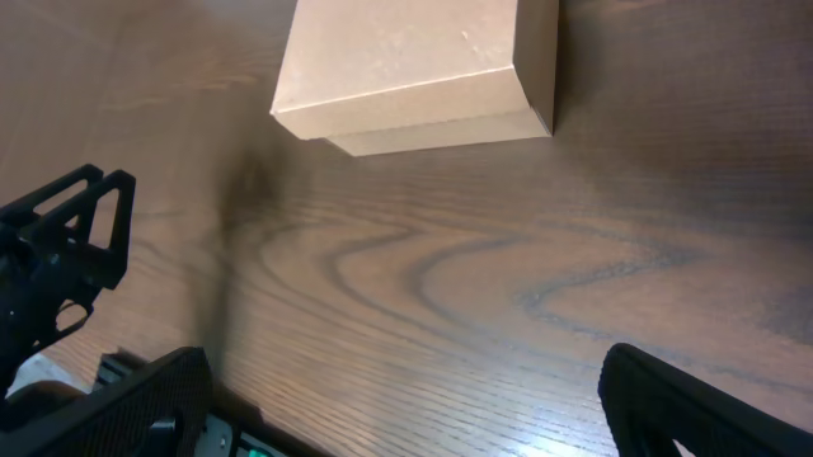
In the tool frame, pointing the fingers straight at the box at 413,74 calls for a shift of 0.005 metres to the right and 0.051 metres up.
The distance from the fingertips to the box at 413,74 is 0.206 metres.
